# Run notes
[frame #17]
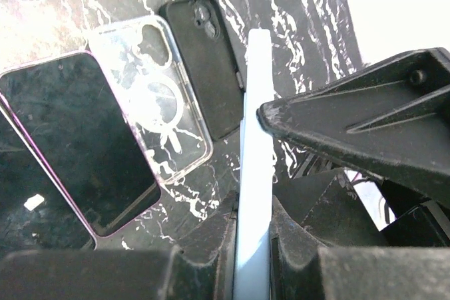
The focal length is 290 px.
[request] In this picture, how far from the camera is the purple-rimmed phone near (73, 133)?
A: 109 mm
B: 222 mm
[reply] B
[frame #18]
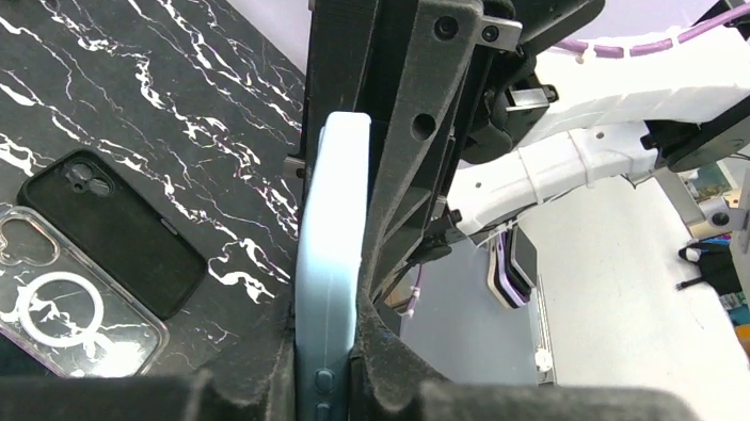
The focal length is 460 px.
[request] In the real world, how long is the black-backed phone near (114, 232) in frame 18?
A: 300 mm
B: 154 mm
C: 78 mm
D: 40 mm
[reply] B
